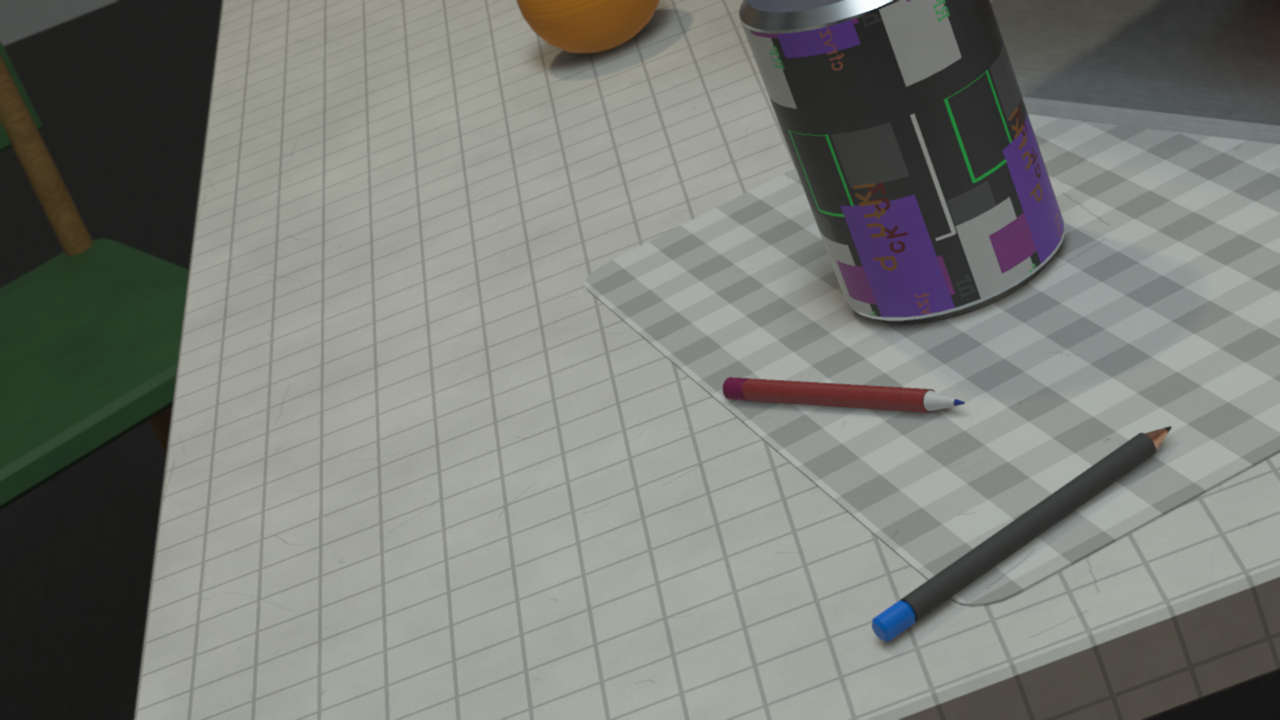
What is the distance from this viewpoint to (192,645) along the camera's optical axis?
35.27 inches

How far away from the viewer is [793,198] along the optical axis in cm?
103.2

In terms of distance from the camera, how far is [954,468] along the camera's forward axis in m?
0.818

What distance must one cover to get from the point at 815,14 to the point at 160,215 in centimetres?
347.6

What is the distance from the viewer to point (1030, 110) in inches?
40.14

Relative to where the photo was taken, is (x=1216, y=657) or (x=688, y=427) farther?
(x=688, y=427)

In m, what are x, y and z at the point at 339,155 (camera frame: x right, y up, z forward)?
(-0.131, 0.089, 1.260)

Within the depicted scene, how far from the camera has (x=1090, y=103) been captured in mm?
992

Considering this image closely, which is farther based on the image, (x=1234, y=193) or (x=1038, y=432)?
(x=1234, y=193)

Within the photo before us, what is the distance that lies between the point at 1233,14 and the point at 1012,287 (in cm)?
18.0

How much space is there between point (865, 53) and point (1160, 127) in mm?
153

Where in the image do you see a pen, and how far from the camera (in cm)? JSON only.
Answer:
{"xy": [837, 395], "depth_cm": 87.2}

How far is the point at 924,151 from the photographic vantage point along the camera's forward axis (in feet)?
2.866

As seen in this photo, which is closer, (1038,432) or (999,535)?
(999,535)

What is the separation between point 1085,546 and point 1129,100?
0.269 metres

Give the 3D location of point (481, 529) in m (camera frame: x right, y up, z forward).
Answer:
(-0.049, -0.052, 0.894)

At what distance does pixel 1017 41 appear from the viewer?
1067 mm

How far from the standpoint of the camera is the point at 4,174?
15.515 feet
